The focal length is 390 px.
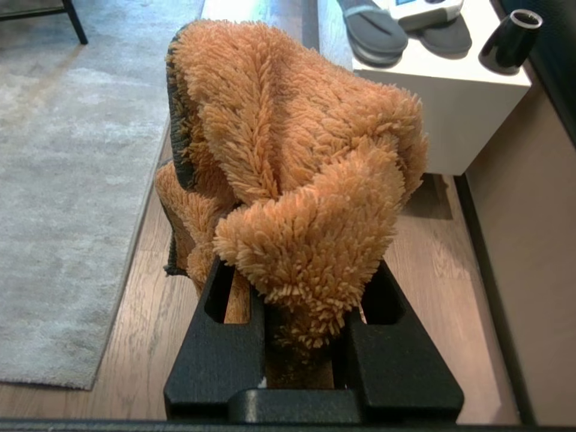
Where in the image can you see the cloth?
(295, 149)

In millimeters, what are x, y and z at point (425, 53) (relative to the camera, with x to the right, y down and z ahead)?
(313, -376, 898)

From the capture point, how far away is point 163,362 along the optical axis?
825mm

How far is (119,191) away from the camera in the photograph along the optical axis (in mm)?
1043

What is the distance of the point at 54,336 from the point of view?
0.805 m

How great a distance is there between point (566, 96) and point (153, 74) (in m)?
1.203

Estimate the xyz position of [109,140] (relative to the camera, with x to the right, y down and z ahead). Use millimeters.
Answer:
(-556, -235, 1136)

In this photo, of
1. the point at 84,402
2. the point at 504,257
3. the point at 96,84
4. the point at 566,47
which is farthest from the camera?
the point at 96,84

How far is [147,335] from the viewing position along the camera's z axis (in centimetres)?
84.9

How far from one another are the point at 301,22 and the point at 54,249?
133.6 cm

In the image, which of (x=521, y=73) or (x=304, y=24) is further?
(x=304, y=24)

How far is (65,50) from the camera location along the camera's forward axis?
1331mm

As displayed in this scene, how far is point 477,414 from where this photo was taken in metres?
0.874

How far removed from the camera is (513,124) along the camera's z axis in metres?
0.986

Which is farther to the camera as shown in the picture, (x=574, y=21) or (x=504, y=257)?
(x=504, y=257)

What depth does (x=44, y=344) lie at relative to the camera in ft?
2.603

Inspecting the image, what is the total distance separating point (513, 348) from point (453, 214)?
1.386 ft

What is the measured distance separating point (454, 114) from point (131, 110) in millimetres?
964
